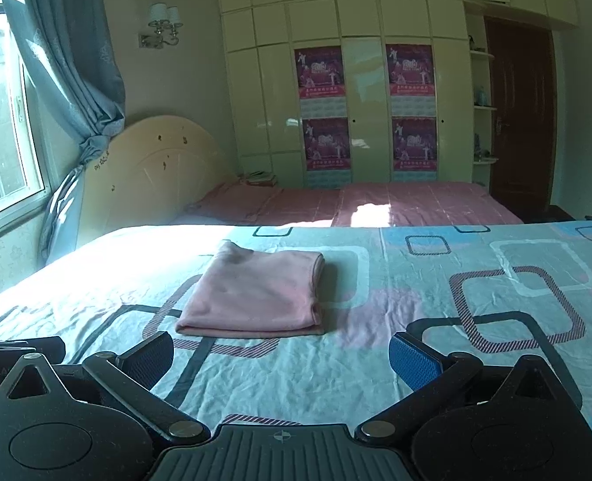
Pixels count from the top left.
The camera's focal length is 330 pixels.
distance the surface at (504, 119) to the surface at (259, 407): 349 cm.
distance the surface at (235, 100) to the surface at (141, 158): 143 cm.
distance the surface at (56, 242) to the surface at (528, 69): 402 cm.
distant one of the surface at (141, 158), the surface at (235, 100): The surface at (235, 100).
